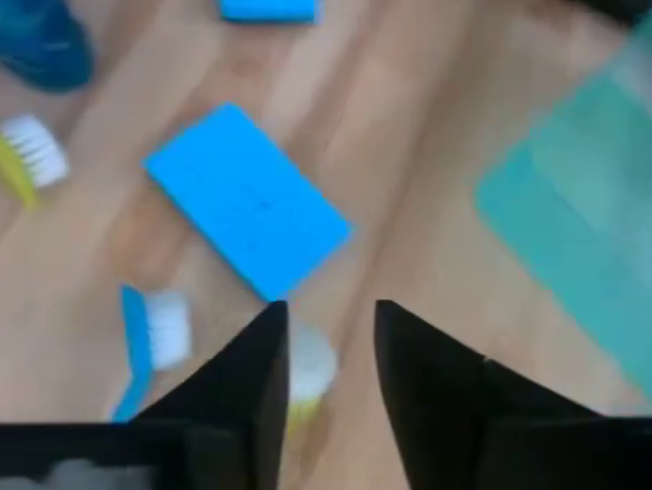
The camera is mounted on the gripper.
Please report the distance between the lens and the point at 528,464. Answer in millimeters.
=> Roughly 53 mm.
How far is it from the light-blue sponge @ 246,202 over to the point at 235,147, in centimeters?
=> Roughly 3.3 cm.
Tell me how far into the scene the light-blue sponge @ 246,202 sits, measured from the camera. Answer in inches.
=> Roughly 9.9 in.
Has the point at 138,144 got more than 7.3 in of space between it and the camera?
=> Yes.
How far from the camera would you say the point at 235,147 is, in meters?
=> Roughly 0.259 m.
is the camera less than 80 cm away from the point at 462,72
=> Yes.
